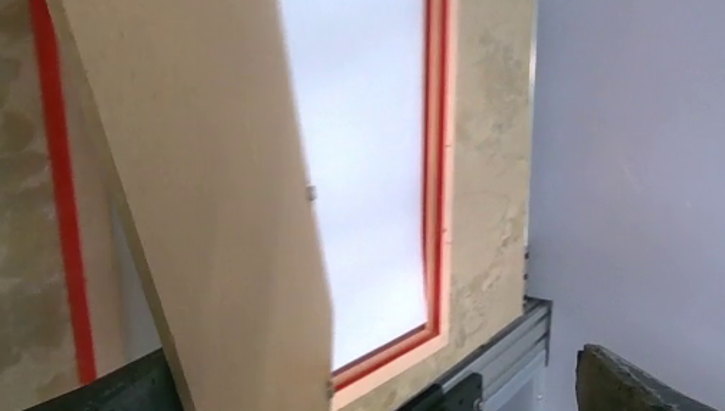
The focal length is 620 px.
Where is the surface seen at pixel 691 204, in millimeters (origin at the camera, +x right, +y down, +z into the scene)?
(381, -2, 681)

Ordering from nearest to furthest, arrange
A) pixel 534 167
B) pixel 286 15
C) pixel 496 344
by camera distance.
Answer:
pixel 286 15 → pixel 496 344 → pixel 534 167

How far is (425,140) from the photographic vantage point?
548 millimetres

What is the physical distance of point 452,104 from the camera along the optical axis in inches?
22.07

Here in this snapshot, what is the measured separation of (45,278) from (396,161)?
0.28 meters

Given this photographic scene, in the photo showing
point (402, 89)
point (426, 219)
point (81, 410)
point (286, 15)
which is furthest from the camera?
point (426, 219)

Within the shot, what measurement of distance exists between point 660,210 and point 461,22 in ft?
1.13

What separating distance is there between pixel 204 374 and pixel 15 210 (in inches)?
8.38

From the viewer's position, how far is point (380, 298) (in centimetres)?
52.5

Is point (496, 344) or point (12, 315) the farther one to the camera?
point (496, 344)

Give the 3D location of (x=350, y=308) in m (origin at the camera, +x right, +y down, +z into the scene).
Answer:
(-0.009, 0.083, 0.496)

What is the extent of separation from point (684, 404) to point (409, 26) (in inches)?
17.84

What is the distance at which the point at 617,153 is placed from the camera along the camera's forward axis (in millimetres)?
728

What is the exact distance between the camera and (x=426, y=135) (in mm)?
550

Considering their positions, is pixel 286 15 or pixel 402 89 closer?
pixel 286 15

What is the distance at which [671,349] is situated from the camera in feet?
2.38

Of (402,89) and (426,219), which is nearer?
(402,89)

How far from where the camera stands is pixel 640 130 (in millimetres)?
705

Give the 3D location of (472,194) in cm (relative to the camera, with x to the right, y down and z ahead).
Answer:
(11.4, -1.1, 62.6)

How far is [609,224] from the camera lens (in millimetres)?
751

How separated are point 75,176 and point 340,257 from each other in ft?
0.69

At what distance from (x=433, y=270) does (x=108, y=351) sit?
0.31m

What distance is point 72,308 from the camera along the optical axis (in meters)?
0.32
